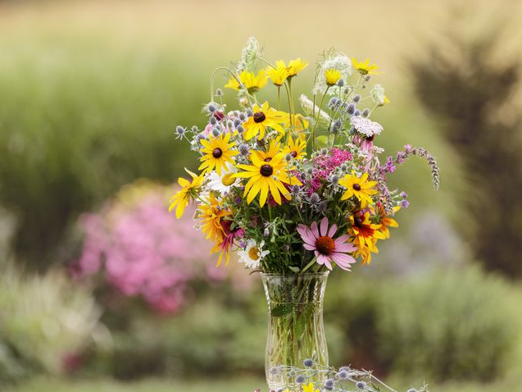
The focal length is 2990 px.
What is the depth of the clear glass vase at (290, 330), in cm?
436.5
